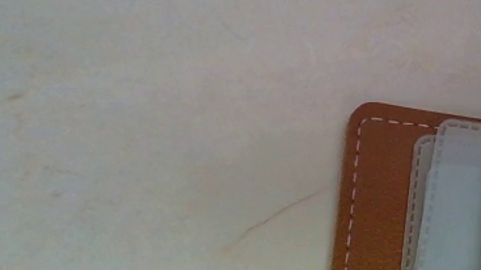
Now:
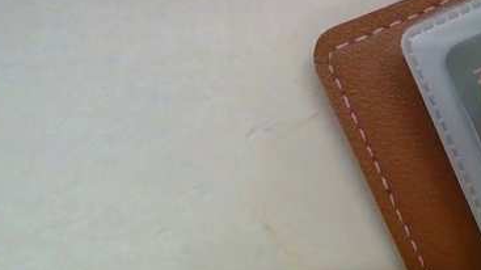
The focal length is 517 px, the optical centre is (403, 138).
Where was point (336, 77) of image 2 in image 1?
moved
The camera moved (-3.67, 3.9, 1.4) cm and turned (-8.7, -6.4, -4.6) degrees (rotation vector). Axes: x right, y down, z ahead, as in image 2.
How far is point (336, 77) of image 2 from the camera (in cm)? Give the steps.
In image 1: it moved, so can't triangulate
Depth ≈ 7.7 cm
